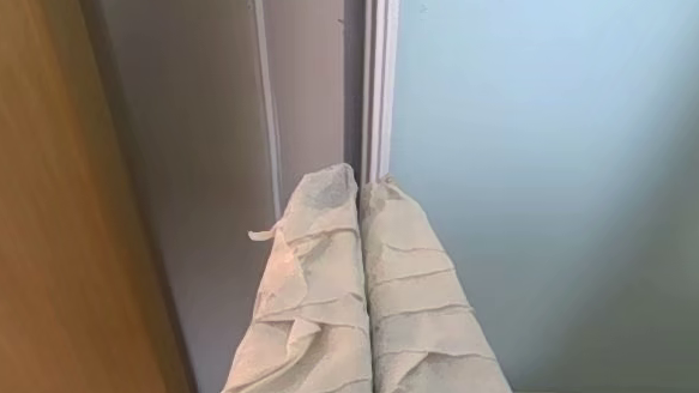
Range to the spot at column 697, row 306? I'd say 69.5 centimetres.
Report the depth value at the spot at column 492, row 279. About 65.0 centimetres from the camera.
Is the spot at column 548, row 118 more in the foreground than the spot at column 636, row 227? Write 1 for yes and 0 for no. 1
